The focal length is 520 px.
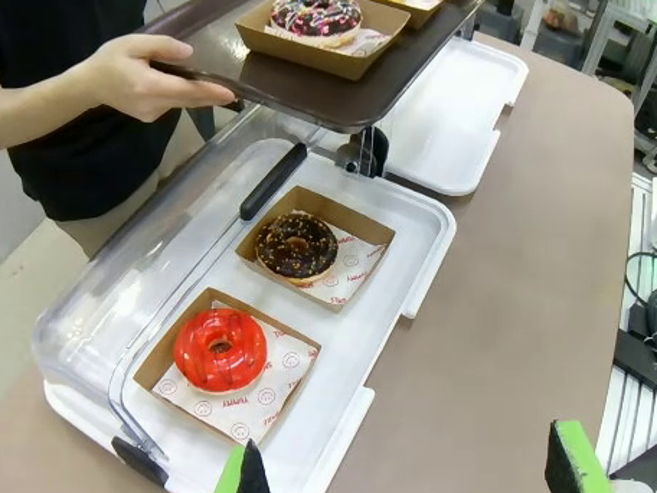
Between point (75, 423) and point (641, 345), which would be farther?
point (641, 345)

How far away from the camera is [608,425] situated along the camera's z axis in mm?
659

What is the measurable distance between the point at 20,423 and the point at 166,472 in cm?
18.7

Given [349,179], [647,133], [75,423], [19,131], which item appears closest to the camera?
[75,423]

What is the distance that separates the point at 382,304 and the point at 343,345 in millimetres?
70

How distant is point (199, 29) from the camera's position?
1.899 feet

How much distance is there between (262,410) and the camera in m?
0.486

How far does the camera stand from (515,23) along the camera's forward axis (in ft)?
8.346

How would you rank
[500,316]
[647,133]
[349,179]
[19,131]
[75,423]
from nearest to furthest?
[75,423], [19,131], [500,316], [349,179], [647,133]

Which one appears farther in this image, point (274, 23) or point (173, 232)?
point (173, 232)

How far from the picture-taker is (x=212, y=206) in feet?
2.062

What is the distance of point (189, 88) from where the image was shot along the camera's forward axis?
0.462 m

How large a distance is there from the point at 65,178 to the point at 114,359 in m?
0.344

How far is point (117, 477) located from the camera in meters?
0.441

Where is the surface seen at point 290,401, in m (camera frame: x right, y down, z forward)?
(-0.038, 0.149, 0.490)

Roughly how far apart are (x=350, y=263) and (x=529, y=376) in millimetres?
244

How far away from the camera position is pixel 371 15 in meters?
0.556

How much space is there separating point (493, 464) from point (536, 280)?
0.255 meters

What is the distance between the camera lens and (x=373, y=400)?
514 millimetres

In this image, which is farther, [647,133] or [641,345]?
[647,133]

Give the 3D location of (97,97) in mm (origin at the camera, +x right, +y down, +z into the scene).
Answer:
(-226, -149, 465)

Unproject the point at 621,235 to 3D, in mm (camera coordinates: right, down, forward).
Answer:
(435, -23, 695)

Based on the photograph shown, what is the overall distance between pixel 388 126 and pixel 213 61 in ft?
1.112
